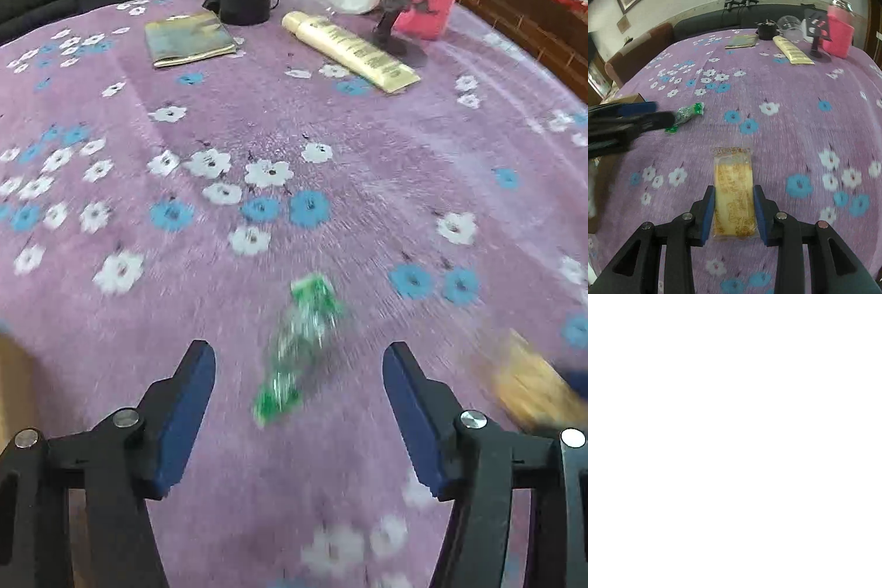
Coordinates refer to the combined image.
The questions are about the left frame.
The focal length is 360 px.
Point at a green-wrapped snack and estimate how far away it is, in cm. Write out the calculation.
Pixel: (300, 342)
Edges: (271, 343), (318, 359)
Span in the image = √((318 - 271)² + (359 - 343)²) = 50 px
Physical span ≈ 2.2 cm
Depth = focal length × physical span / span in the image = 360 × 2.2 / 50 = 15.8 cm
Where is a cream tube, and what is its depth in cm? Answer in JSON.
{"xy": [350, 53], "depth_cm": 27.7}
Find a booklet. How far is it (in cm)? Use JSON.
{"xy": [188, 41], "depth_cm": 29.2}
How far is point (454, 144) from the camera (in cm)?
24.2
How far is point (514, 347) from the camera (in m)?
0.162
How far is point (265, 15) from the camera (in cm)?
33.4
